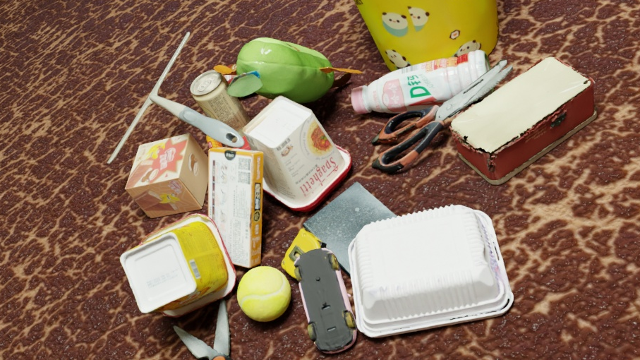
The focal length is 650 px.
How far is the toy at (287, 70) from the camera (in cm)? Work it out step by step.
Opposite edges: (213, 67), (349, 78)
Real size across the line of sight ≈ 20.0 cm
Apparent size = √((349 - 213)² + (78 - 67)²) = 136 px
Distance from the camera = focal length × real size / apparent size = 650 × 20.0 / 136 = 95.6 cm
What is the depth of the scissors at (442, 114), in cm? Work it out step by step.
Opposite edges: (380, 170), (509, 64)
Real size across the line of sight ≈ 22.4 cm
Apparent size = √((509 - 380)² + (170 - 64)²) = 167 px
Distance from the camera = focal length × real size / apparent size = 650 × 22.4 / 167 = 87.2 cm
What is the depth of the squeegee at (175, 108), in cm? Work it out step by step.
Opposite edges: (114, 148), (249, 147)
Real size across the line of sight ≈ 19.7 cm
Apparent size = √((249 - 114)² + (148 - 147)²) = 135 px
Distance from the camera = focal length × real size / apparent size = 650 × 19.7 / 135 = 94.9 cm
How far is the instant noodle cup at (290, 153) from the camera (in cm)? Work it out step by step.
Opposite edges: (255, 115), (326, 196)
Real size across the line of sight ≈ 14.8 cm
Apparent size = √((326 - 255)² + (196 - 115)²) = 108 px
Distance from the camera = focal length × real size / apparent size = 650 × 14.8 / 108 = 89.1 cm
